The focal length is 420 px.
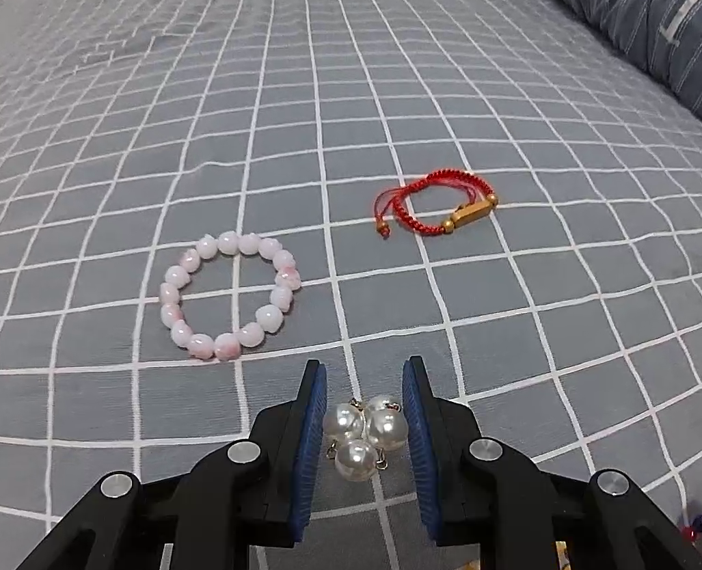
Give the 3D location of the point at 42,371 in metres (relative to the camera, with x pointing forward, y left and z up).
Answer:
(0.169, 0.157, -0.045)

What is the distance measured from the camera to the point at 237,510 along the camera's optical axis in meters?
0.06

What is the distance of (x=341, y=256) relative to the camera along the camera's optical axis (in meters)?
0.22

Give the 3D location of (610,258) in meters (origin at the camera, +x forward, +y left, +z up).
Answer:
(0.228, -0.162, 0.016)

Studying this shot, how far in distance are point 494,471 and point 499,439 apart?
113 millimetres

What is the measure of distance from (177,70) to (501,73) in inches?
13.34

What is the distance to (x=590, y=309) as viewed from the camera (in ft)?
0.68

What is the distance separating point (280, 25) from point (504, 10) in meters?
0.36

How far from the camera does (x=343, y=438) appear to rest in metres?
0.11

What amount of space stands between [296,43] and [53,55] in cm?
37.7

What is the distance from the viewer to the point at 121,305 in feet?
0.64

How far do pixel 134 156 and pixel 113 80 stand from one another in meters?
0.18

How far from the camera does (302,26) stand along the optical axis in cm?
44.5

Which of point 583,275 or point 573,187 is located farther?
point 573,187

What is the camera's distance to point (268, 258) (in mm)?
213

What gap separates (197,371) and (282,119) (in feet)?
0.68

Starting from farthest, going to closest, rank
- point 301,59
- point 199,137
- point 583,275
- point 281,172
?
point 301,59 → point 199,137 → point 281,172 → point 583,275

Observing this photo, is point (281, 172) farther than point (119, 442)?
Yes

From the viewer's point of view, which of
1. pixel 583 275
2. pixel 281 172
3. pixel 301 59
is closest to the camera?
pixel 583 275

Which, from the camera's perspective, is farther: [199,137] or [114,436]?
[199,137]

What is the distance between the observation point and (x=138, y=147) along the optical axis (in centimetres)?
28.1

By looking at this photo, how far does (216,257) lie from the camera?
21.7 cm

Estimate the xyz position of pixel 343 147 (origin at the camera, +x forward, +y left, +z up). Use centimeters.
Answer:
(28.0, 0.6, 9.5)
